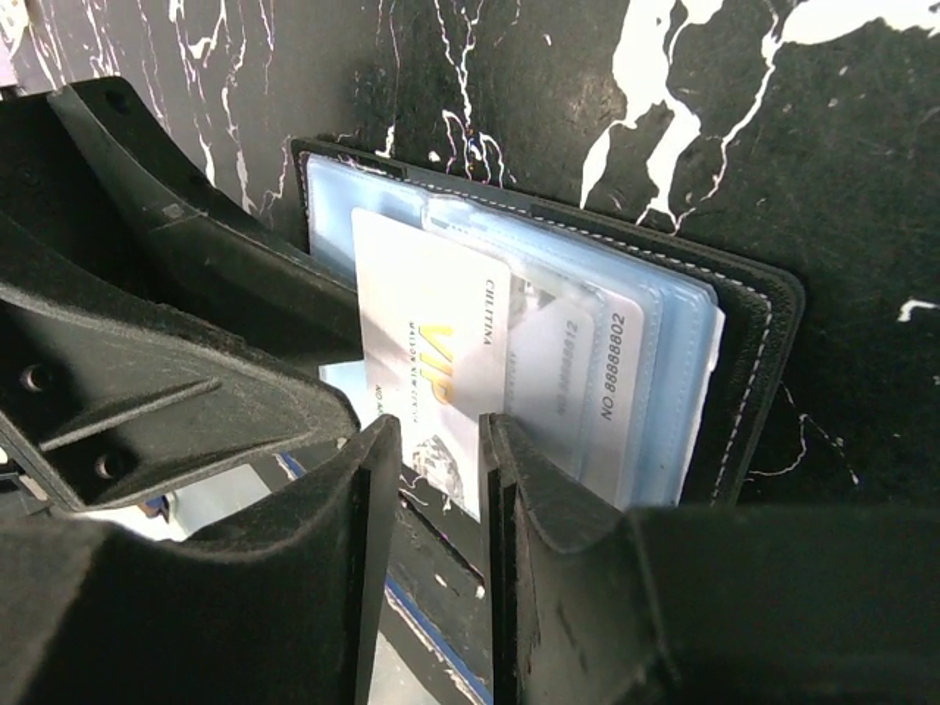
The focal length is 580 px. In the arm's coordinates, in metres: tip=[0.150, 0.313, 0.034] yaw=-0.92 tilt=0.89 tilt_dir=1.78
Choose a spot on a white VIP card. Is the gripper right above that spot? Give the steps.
White VIP card: at (432, 294)
Where the gripper would land: (469, 407)
Error right in the image ≈ -0.013 m
Error up in the image ≈ 0.029 m
Image right, in the arm's axes = (cos(yaw), sin(yaw)) = (cos(-0.92), sin(-0.92)) = (0.606, -0.796)
Image up, in the arm's axes = (-sin(yaw), cos(yaw)) = (0.796, 0.606)
Move = error right × image right + error up × image up = -0.013 × (0.606, -0.796) + 0.029 × (0.796, 0.606) = (0.015, 0.028) m
New position = tip + move = (0.150, 0.313) + (0.015, 0.028) = (0.165, 0.341) m
Distance to move = √(0.015² + 0.028²) = 0.032 m
Lined up (within 0.02 m)? 0.032 ≥ 0.02, so no
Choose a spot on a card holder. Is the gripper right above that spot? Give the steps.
Card holder: at (758, 297)
Where the gripper would land: (469, 407)
Error right in the image ≈ 0.061 m
Error up in the image ≈ 0.052 m
Image right, in the arm's axes = (cos(yaw), sin(yaw)) = (cos(-0.92), sin(-0.92)) = (0.606, -0.796)
Image up, in the arm's axes = (-sin(yaw), cos(yaw)) = (0.796, 0.606)
Move = error right × image right + error up × image up = 0.061 × (0.606, -0.796) + 0.052 × (0.796, 0.606) = (0.078, -0.017) m
New position = tip + move = (0.150, 0.313) + (0.078, -0.017) = (0.228, 0.296) m
Distance to move = √(0.078² + (-0.017)²) = 0.080 m
Lined up (within 0.02 m)? 0.080 ≥ 0.02, so no
